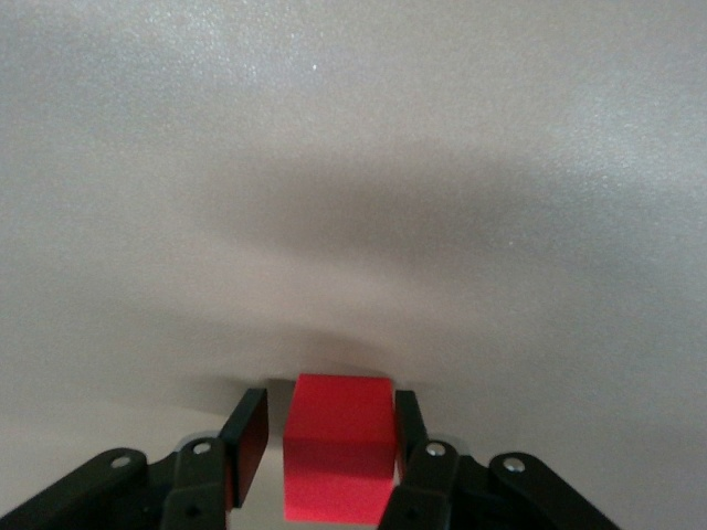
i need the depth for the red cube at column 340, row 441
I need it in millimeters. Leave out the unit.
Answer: 130
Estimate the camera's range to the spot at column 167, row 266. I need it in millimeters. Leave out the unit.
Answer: 145
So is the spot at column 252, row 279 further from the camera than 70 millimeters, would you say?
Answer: yes
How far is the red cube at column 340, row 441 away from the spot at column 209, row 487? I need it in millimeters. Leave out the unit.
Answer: 46
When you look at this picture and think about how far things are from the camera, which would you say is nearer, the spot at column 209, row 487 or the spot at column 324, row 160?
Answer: spot at column 209, row 487
